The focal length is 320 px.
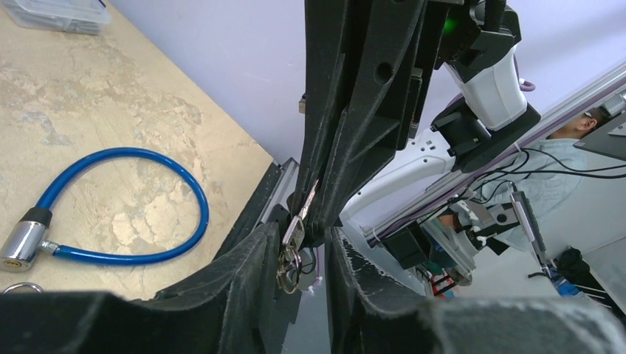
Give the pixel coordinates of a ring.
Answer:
(288, 269)

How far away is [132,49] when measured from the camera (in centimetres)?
60.4

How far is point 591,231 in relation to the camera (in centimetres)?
218.6

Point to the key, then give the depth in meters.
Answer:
(294, 231), 0.142 meters

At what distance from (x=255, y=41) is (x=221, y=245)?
17.22 inches

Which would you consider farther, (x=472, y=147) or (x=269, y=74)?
(x=269, y=74)

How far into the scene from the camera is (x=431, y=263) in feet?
3.30

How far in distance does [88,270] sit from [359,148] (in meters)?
0.33

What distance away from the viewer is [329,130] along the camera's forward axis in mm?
149

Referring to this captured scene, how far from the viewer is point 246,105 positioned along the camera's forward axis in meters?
0.74

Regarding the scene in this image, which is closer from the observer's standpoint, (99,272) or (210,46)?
(99,272)

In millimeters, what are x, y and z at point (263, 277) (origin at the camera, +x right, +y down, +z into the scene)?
(-18, 33, 106)

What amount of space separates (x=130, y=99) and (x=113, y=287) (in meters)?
0.32

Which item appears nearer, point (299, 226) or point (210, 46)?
point (299, 226)

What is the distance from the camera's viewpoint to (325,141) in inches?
5.85

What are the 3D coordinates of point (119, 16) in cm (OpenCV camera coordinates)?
(-40.2, -33.2, 63.7)

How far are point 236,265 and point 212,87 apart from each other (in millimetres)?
721

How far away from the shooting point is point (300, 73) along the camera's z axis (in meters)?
0.69

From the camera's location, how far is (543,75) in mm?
626
